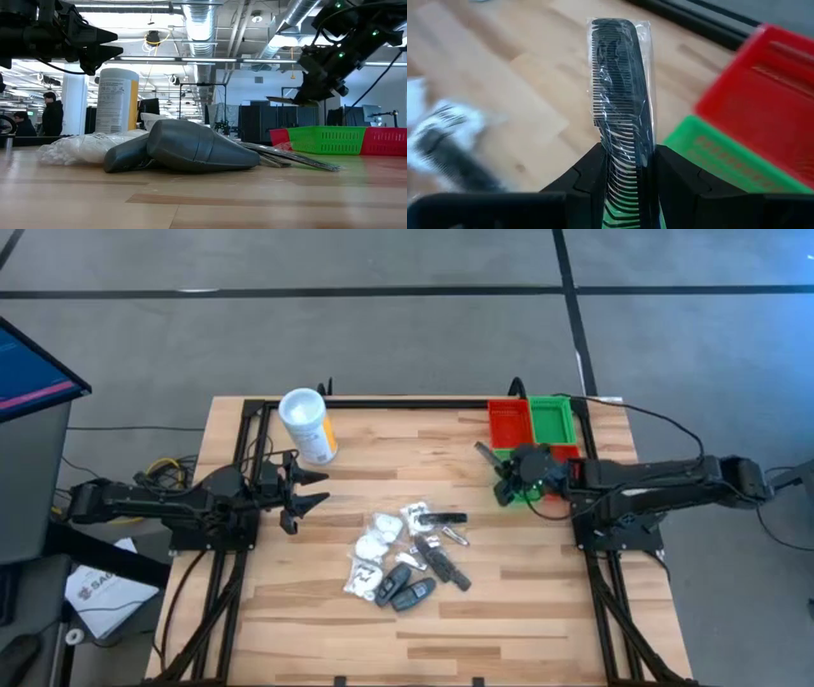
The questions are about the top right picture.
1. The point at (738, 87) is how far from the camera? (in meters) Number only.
0.253
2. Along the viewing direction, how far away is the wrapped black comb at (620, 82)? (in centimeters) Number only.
10.6
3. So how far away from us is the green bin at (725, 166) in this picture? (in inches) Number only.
7.0
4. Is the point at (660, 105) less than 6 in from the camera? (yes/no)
no
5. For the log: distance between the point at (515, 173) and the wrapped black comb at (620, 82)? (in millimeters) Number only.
174
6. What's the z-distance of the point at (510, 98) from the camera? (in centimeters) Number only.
27.1
